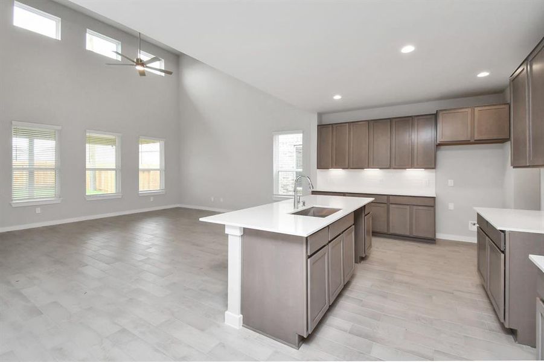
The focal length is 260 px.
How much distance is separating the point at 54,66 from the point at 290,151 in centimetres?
590

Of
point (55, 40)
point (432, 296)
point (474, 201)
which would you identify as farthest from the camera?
point (55, 40)

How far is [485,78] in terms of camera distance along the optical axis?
3.94 metres

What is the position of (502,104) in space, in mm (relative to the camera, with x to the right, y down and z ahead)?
(3618, -1211, 4164)

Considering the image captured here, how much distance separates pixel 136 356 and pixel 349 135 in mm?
5144

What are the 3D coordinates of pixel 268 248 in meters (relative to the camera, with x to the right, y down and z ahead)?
(-0.03, 0.54, 2.12)

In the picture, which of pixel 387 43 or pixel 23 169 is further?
pixel 23 169

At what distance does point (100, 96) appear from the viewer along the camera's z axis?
696 centimetres

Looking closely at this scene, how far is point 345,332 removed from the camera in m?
2.18

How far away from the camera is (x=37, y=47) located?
5.88 meters

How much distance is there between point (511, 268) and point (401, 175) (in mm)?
3545

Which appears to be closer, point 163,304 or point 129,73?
point 163,304

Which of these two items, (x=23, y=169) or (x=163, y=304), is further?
(x=23, y=169)

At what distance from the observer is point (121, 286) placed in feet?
9.78

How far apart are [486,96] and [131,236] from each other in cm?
706

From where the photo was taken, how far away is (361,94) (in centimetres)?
472

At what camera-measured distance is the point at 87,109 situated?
6723 mm

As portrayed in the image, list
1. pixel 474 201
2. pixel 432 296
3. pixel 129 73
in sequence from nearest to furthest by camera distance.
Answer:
pixel 432 296 < pixel 474 201 < pixel 129 73

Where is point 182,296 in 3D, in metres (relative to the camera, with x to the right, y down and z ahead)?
(-0.94, 1.21, 2.78)

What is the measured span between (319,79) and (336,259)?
2.71 meters

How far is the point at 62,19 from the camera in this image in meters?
6.25

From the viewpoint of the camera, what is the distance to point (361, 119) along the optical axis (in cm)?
584

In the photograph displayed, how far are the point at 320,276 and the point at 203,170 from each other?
23.1 ft
